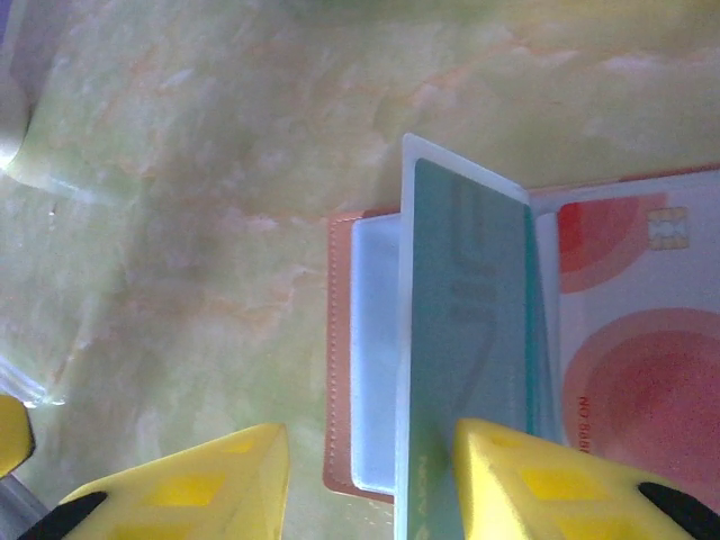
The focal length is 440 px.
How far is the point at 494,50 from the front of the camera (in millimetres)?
158

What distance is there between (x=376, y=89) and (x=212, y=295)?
0.12 meters

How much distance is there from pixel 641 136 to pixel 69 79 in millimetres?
384

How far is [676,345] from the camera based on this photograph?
11.1cm

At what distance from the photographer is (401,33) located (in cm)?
18.0

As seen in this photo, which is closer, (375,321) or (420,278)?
(420,278)

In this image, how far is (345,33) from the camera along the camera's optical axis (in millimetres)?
196

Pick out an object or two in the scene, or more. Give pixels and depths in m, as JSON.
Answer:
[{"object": "teal-green card", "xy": [467, 349], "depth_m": 0.101}, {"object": "holder", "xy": [340, 371], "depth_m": 0.168}]

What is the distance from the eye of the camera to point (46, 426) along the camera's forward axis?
0.28 meters

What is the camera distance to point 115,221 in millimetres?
270

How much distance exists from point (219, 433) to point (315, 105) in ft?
0.51

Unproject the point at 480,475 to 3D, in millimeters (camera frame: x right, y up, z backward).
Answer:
(20, -35, -74)

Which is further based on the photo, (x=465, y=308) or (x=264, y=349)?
(x=264, y=349)

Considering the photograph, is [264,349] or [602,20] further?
[264,349]

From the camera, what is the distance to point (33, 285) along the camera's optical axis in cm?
31.4

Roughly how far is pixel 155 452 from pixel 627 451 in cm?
20.9

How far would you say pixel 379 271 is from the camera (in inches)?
6.18

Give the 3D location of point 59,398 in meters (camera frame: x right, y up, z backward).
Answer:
(-0.192, -0.081, -0.274)
